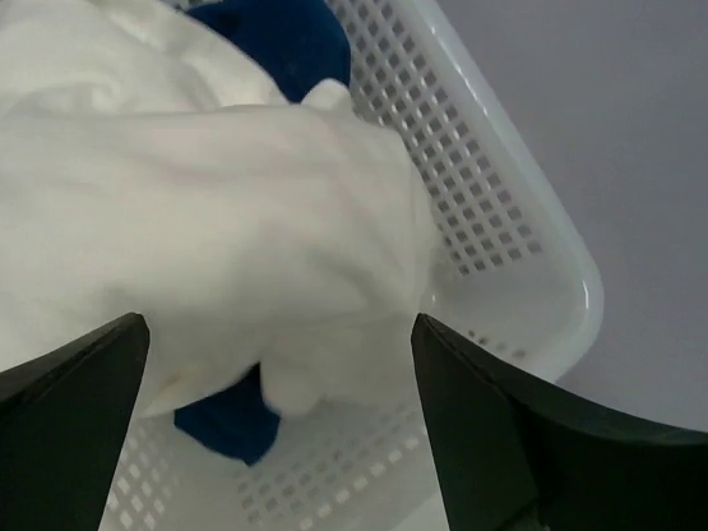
The gripper backs away from the plain white garment at pixel x=147, y=215 by moving to the right.
To reach the plain white garment at pixel x=147, y=215, the blue cloth at pixel x=287, y=22 would have to move horizontally in the image, toward the left.
Along the camera's depth axis, the plain white garment at pixel x=147, y=215 relative to the blue cloth at pixel x=287, y=22 is closer.
Looking at the image, the blue cloth at pixel x=287, y=22 is positioned relative to the plain white garment at pixel x=147, y=215 in this vertical direction: up.
